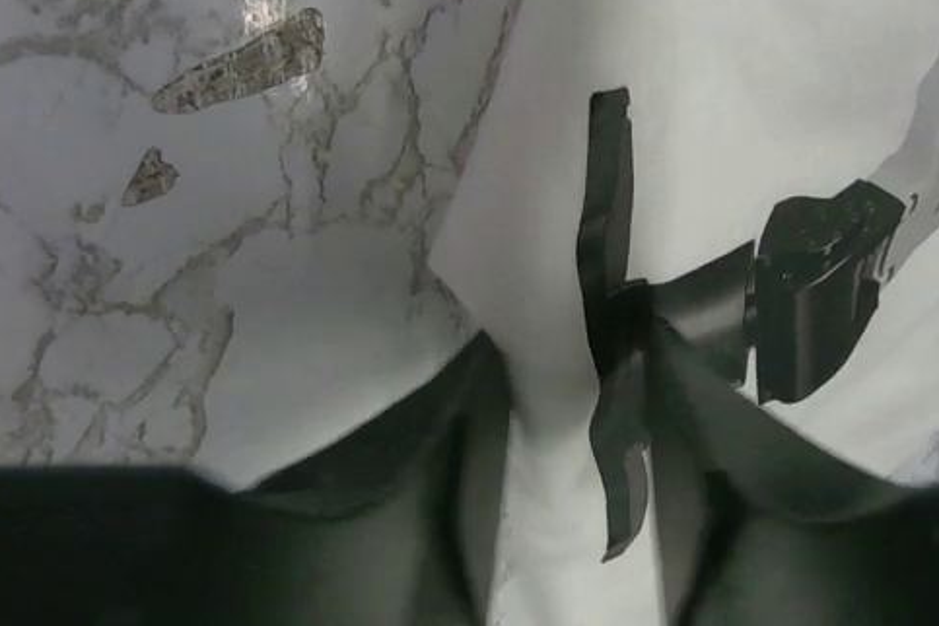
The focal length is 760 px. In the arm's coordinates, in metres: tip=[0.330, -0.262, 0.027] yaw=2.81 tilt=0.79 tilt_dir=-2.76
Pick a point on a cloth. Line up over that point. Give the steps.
Cloth: pixel (786, 63)
Going straight down, the gripper lands at: (573, 337)
Error right in the picture: about 0.039 m
Error up in the picture: about 0.050 m
Picture right, in the arm's axes = (cos(yaw), sin(yaw)) = (cos(2.81), sin(2.81)) = (-0.946, 0.326)
Picture up, in the arm's axes = (-sin(yaw), cos(yaw)) = (-0.326, -0.946)
Move = error right * picture right + error up * picture up = 0.039 * (-0.946, 0.326) + 0.050 * (-0.326, -0.946) = (-0.053, -0.035) m
Goal = tip + move = (0.330, -0.262) + (-0.053, -0.035) = (0.277, -0.297) m
Distance to move = sqrt((-0.053)^2 + (-0.035)^2) = 0.064 m
Lined up before the move (within 0.02 m)? 0.064 >= 0.02, so no
